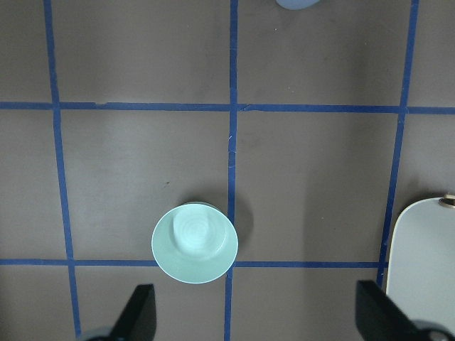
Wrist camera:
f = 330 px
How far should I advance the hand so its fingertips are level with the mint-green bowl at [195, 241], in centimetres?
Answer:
33.3 cm
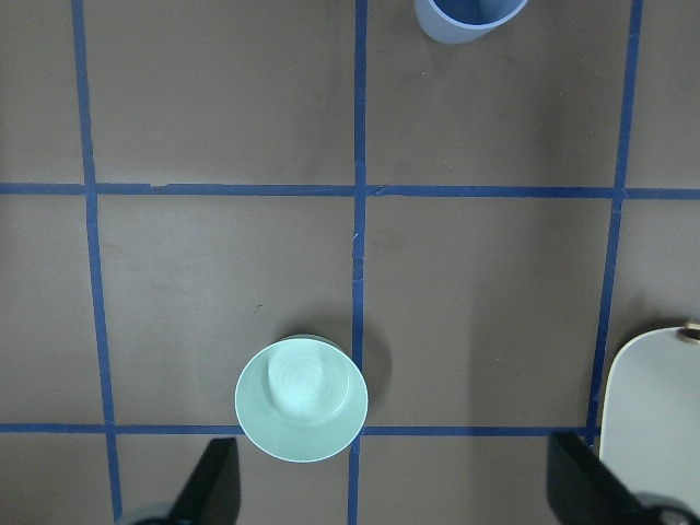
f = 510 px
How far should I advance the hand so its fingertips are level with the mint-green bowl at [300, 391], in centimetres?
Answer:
32.8 cm
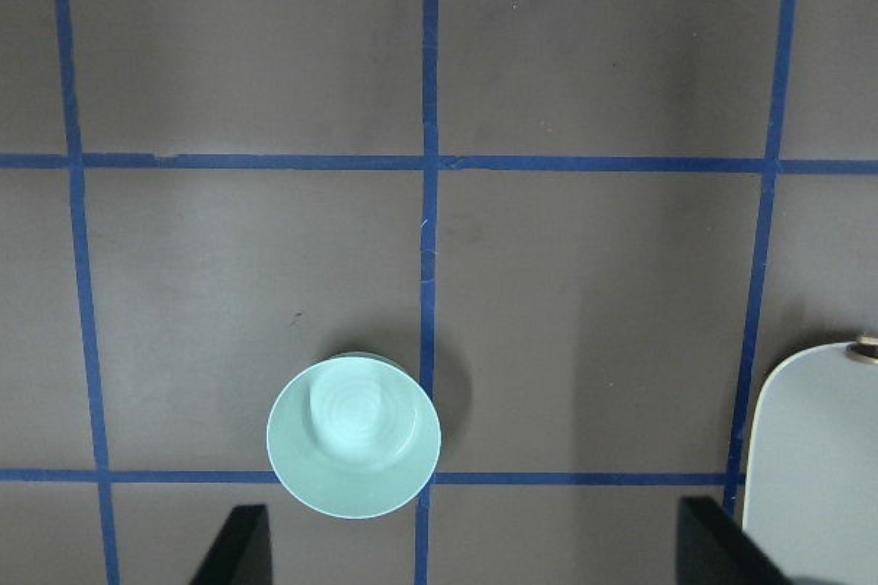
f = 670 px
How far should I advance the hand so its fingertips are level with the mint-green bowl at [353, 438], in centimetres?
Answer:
33.3 cm
